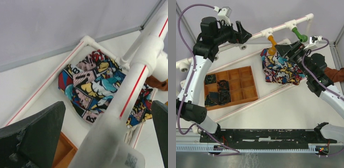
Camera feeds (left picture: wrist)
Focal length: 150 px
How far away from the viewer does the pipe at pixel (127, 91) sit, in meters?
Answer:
approx. 0.168 m
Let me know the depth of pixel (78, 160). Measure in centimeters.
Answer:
approx. 13.3 cm
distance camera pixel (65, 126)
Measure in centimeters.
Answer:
approx. 52.2 cm
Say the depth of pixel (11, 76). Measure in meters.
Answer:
approx. 0.565 m
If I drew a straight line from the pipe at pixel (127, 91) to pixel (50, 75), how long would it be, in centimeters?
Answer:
approx. 43.4 cm
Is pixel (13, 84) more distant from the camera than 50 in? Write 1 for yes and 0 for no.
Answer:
0
